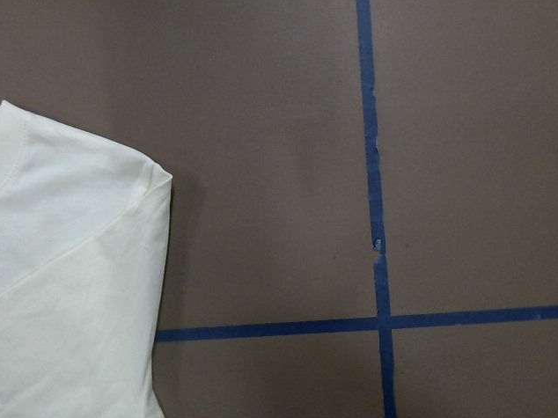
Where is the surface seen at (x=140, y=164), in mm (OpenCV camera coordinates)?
(-107, -35, 315)

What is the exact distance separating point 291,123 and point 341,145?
0.041m

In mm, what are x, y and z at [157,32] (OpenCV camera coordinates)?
(-94, -137, 315)

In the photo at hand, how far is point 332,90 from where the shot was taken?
1.005ft

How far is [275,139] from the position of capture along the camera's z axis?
1.018ft

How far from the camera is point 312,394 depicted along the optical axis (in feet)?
1.021

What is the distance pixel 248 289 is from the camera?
1.029ft

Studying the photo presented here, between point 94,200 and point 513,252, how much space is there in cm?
32.1

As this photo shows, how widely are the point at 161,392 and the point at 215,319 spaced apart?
7.2cm

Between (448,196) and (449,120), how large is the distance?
5.7 centimetres

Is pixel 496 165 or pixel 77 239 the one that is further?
pixel 77 239

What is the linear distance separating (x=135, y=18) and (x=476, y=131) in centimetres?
27.4

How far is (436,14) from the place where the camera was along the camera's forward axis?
0.985 ft

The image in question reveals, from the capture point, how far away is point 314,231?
0.309 metres

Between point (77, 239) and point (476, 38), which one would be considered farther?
point (77, 239)

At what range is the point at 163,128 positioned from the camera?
1.039 ft

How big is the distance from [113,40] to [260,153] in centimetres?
14.6

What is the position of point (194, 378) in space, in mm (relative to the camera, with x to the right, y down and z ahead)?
(-65, 132, 317)

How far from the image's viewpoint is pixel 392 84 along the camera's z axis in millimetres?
303

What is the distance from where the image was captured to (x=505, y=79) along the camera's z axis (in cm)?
29.8
